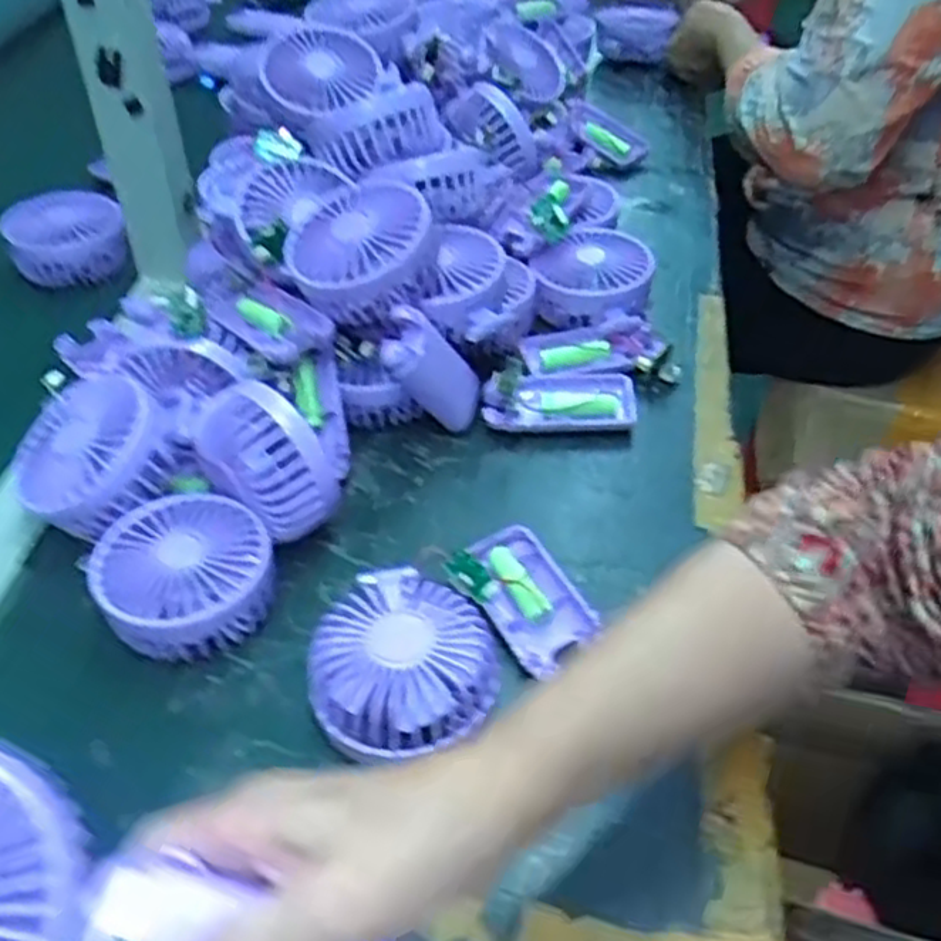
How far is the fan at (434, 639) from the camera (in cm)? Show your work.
Endpoints: (320, 730), (550, 555)
Real size ≈ 14.1 cm
Size in the image = √((550 − 320)² + (730 − 555)²) = 289 px
Focal length ≈ 930 px
Distance = focal length × real size / size in the image = 930 × 14.1 / 289 = 45.4 cm
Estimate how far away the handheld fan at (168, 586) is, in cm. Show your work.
Endpoints: (85, 576), (274, 576)
Real size ≈ 9.8 cm
Size in the image = 274 − 85 = 189 px
Distance = focal length × real size / size in the image = 930 × 9.8 / 189 = 48.2 cm
